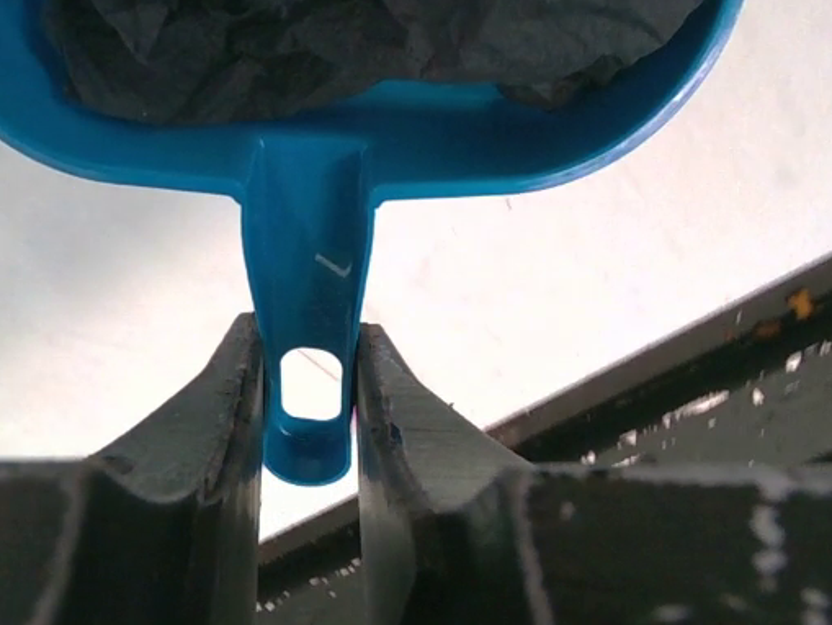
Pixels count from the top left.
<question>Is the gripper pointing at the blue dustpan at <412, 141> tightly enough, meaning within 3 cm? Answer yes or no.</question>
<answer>No</answer>
